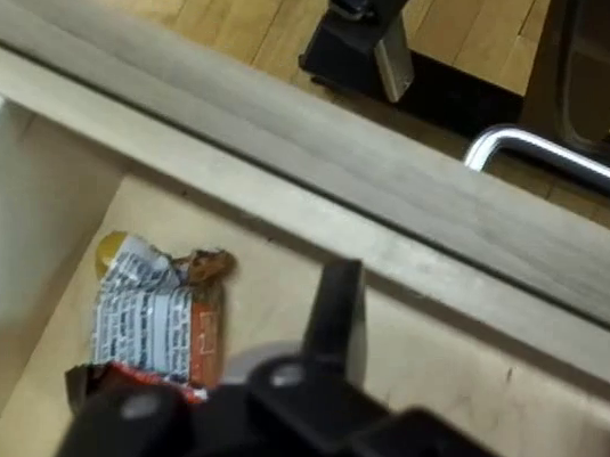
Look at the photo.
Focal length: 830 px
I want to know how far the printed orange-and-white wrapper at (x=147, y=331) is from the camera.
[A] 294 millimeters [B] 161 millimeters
A
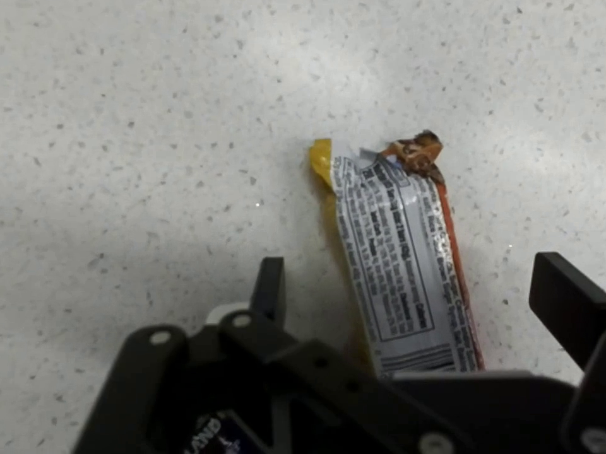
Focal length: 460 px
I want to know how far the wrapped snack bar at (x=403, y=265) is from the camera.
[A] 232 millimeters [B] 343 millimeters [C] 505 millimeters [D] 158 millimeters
D
